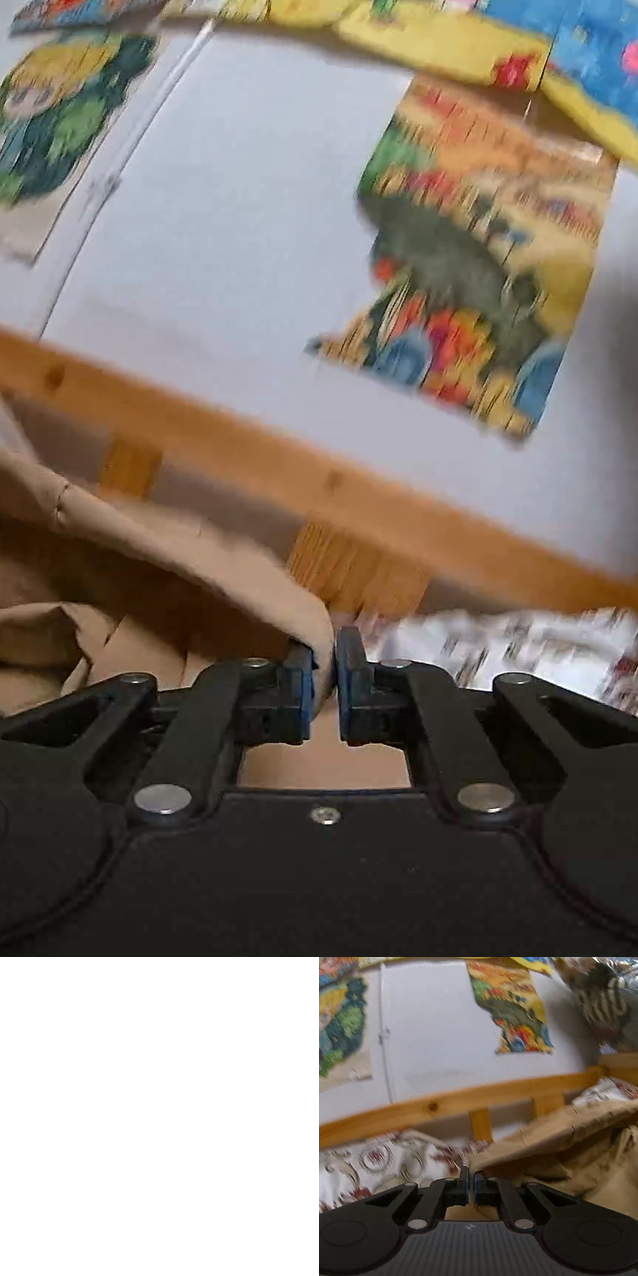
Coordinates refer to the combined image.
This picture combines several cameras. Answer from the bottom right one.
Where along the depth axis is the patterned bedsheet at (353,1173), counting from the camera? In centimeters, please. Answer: I'd say 23 cm.
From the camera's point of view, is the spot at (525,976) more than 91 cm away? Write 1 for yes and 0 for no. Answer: 0
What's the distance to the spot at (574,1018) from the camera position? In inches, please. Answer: Approximately 24 in.
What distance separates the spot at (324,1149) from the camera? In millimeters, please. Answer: About 315 mm.
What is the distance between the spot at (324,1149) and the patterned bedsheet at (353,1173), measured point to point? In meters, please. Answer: Close to 0.19 m.
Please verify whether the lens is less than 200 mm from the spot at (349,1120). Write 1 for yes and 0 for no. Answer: 0
